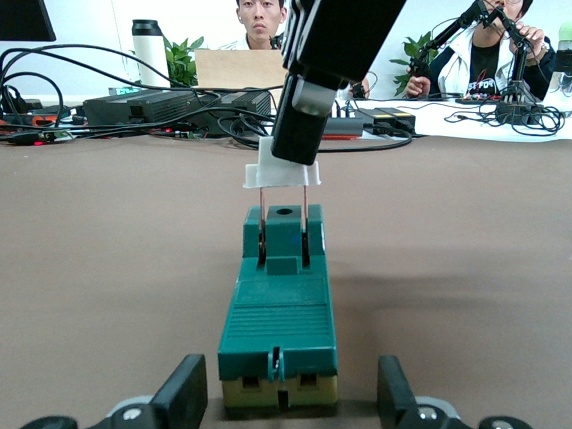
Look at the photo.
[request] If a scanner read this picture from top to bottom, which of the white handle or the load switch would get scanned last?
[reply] the load switch
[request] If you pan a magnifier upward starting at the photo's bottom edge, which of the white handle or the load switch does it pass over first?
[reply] the load switch
